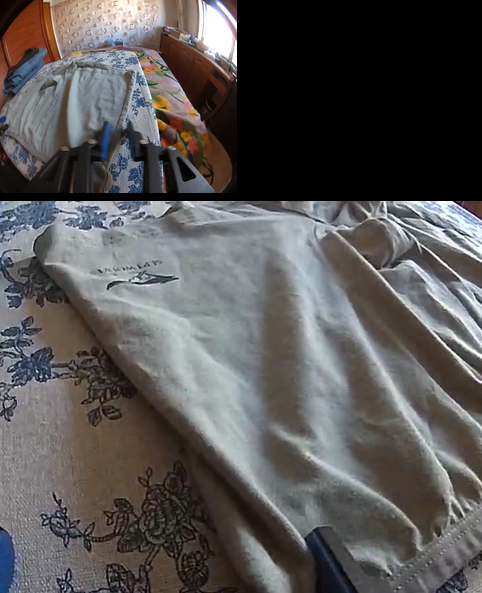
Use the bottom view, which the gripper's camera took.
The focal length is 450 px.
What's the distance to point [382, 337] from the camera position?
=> around 19.6 cm
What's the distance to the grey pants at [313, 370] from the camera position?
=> around 16.7 cm
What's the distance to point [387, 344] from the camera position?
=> around 19.4 cm
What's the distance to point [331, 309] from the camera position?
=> around 20.3 cm
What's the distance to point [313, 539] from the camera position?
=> around 10.7 cm
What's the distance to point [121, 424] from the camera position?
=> around 14.6 cm
